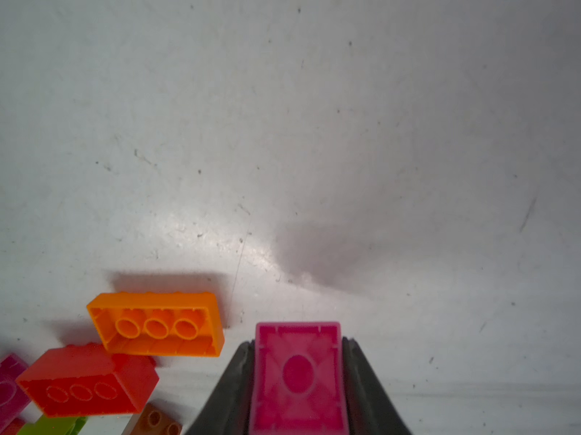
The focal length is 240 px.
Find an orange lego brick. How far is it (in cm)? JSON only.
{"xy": [148, 323], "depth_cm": 12.8}
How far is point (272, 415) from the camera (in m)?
0.08
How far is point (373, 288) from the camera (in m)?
0.12
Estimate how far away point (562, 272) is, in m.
0.11
